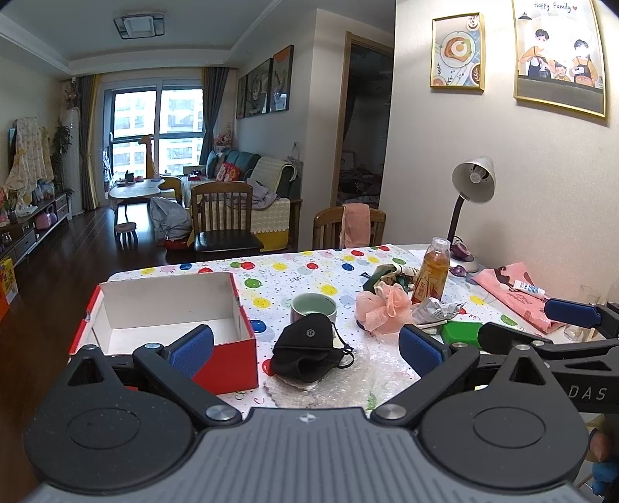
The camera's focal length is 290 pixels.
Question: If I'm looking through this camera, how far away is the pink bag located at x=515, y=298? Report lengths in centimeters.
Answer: 68.8

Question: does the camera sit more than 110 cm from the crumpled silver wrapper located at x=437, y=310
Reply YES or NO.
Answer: NO

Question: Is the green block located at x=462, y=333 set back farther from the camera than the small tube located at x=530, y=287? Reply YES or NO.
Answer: NO

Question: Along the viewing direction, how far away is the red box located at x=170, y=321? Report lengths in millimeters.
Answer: 531

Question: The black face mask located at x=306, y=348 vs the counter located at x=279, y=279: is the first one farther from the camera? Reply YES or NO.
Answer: NO

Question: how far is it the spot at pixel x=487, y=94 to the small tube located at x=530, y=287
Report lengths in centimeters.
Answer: 74.4

